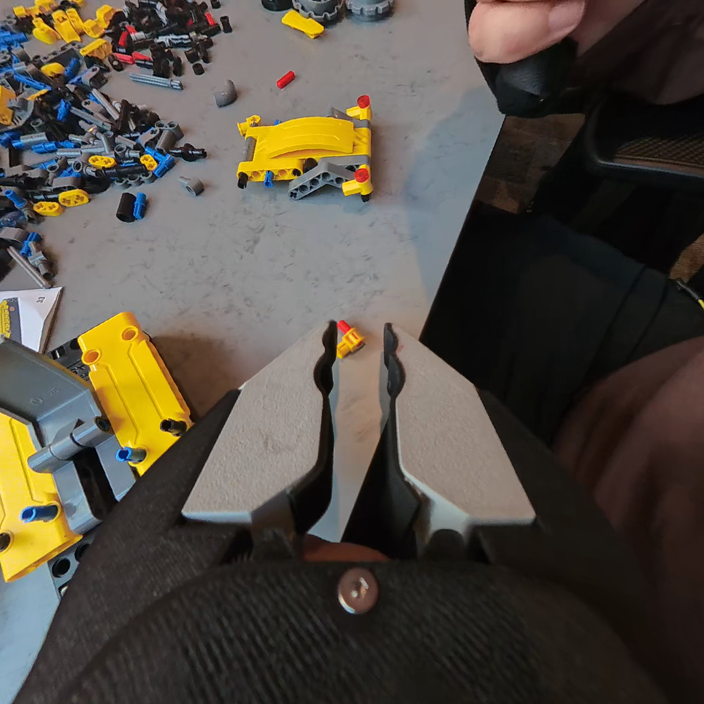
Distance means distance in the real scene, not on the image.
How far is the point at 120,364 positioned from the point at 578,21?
0.231m

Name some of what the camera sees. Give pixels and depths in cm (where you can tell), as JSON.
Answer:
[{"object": "black handle", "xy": [534, 82], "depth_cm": 15.6}, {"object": "smaller yellow sub-assembly", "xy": [304, 152], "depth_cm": 19.8}, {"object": "grey table", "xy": [265, 259], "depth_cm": 19.4}, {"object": "red pin", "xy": [344, 326]}]

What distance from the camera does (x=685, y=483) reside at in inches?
5.16

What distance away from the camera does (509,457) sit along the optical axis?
0.073 meters

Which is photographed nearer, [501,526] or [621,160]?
[501,526]

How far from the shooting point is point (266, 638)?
45mm

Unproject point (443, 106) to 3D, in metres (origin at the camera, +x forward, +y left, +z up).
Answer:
(0.233, -0.064, 0.170)

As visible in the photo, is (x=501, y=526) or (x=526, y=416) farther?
(x=526, y=416)

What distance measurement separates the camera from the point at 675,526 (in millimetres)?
127

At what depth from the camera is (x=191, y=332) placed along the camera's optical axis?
0.179 m

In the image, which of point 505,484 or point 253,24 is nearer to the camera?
point 505,484

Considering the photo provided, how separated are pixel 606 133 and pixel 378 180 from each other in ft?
0.520

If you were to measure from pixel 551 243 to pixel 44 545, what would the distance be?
0.363 m

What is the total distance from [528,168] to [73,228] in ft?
4.232

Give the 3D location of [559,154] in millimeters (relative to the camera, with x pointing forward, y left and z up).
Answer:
(1119, -706, 662)

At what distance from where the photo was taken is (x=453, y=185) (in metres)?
0.206

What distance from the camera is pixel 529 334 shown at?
0.259 metres

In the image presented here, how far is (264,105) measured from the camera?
24.3 centimetres
